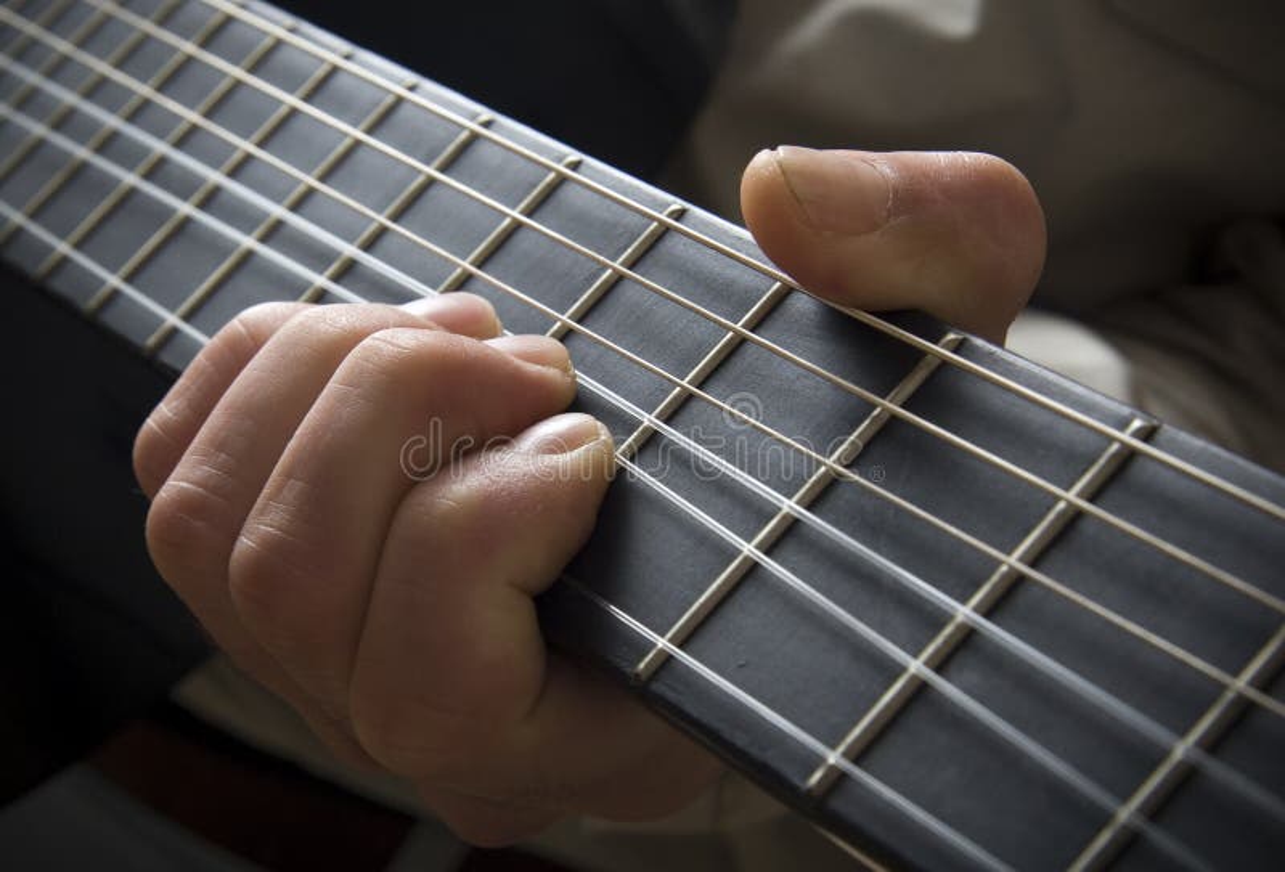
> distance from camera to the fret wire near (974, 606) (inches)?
7.4 inches
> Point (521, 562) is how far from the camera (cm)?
20.5 centimeters
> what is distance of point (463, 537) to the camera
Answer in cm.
20.8 centimeters
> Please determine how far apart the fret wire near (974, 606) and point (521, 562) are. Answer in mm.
51 millimeters
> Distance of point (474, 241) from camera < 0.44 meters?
yes
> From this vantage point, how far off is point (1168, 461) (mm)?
189 millimeters
